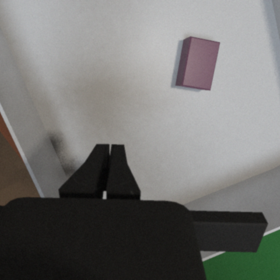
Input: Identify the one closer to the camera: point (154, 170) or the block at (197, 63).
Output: the block at (197, 63)
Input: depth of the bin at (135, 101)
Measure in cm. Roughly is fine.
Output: 26 cm
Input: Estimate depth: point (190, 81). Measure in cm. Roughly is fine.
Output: 24 cm
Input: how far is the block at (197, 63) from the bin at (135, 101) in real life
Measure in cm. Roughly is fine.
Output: 7 cm
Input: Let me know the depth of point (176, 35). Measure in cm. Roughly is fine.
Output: 25 cm
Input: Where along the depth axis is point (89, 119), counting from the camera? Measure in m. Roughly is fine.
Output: 0.25 m
